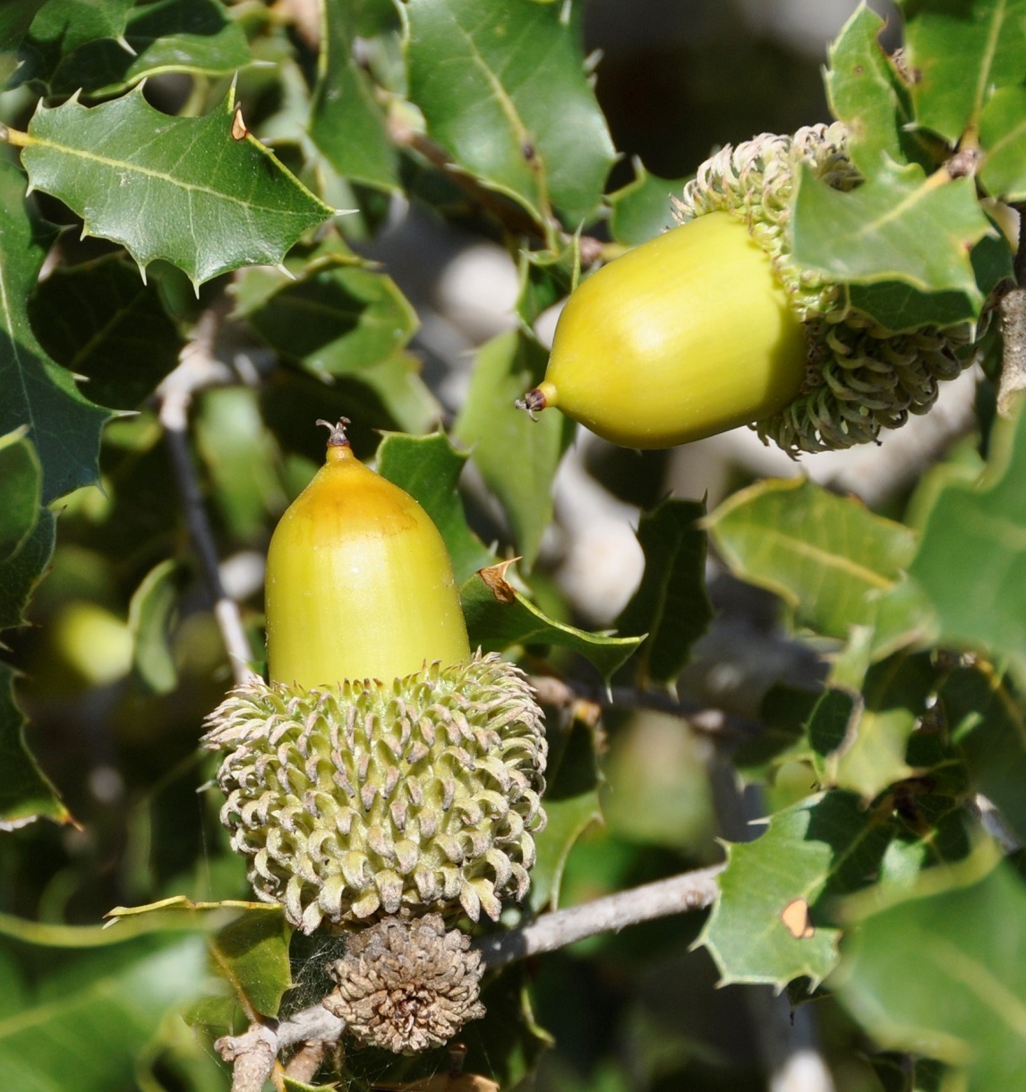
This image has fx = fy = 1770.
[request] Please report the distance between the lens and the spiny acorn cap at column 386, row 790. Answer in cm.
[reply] 15.0
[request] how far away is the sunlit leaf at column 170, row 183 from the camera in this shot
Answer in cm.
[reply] 16.2
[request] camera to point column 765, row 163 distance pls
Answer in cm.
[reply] 16.3
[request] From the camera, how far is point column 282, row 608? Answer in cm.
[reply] 15.6
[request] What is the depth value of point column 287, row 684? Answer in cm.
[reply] 15.6
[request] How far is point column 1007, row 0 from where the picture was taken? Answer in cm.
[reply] 14.9
